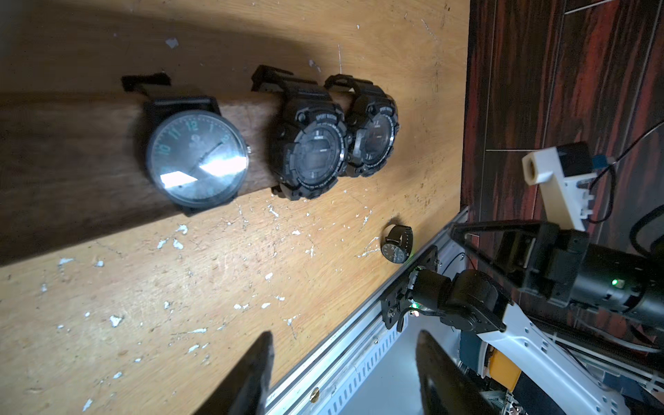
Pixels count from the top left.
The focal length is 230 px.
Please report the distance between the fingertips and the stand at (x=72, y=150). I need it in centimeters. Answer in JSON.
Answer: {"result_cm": 11.5}
